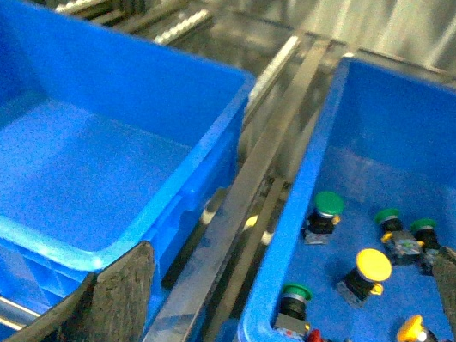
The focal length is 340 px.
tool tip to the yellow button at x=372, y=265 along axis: 0.208 meters
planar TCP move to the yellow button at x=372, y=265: 0.118 meters to the right / 0.208 meters down
